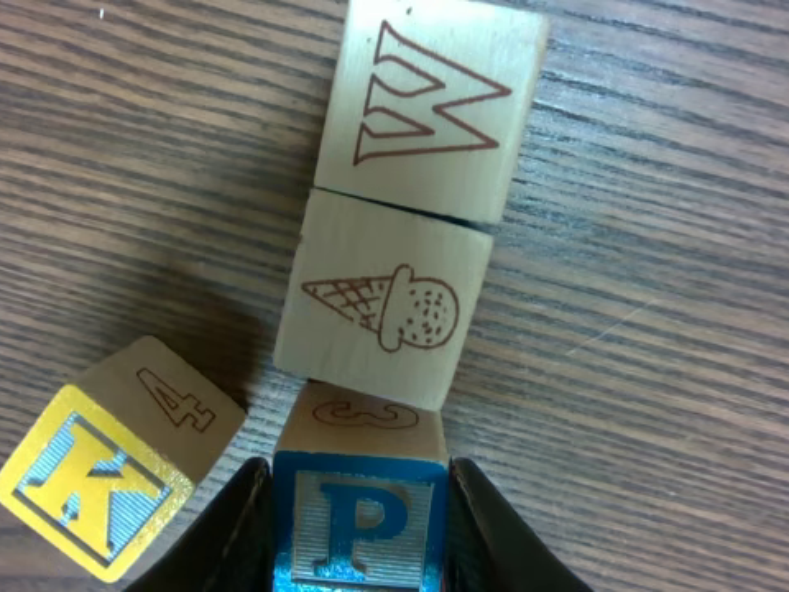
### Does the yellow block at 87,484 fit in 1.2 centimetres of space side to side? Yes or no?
no

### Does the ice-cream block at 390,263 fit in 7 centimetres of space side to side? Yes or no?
yes

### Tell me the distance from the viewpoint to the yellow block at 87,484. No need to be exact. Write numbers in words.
ten centimetres

